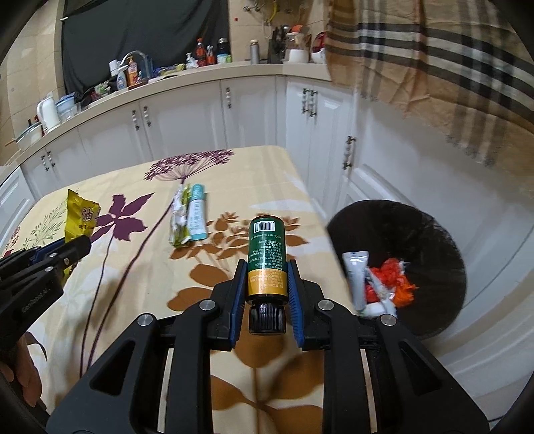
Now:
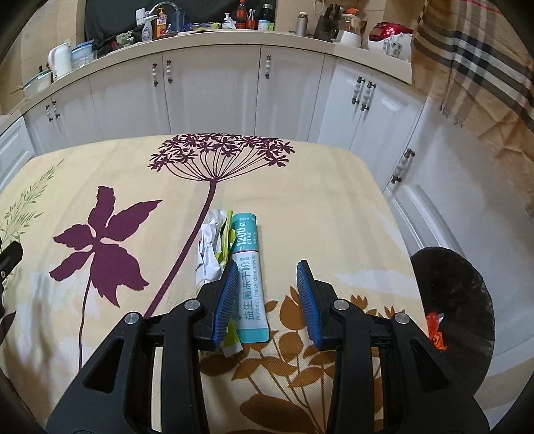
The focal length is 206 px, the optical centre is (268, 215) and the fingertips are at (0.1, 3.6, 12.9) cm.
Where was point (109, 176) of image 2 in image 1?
[118, 190]
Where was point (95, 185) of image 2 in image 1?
[110, 196]
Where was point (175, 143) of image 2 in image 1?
[159, 164]
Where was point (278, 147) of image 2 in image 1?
[223, 153]
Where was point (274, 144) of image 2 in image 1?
[221, 152]
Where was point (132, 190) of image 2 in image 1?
[136, 192]
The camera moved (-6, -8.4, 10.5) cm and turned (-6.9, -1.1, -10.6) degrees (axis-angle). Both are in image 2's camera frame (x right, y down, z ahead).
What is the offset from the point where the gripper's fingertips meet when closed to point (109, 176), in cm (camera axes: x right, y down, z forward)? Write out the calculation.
Match in image 1: (118, 190)
Lens distortion: too large to triangulate
Depth by eye ≈ 18.6 cm
Right of the camera ≈ -18.6 cm
Down from the camera ≈ -4.5 cm
Offset = (right, down, depth) − fingertips = (-18.6, -4.5, 18.6) − (0.1, 3.6, 12.9) = (-18.7, -8.1, 5.7) cm
Would closing now pinch that exact spot? no
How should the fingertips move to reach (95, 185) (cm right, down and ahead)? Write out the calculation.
Match in image 1: (110, 196)
Lens distortion: too large to triangulate
Depth by eye ≈ 17.5 cm
Right of the camera ≈ -20.0 cm
Down from the camera ≈ -3.4 cm
Offset = (right, down, depth) − fingertips = (-20.0, -3.4, 17.5) − (0.1, 3.6, 12.9) = (-20.1, -7.0, 4.6) cm
Would closing now pinch that exact spot? no
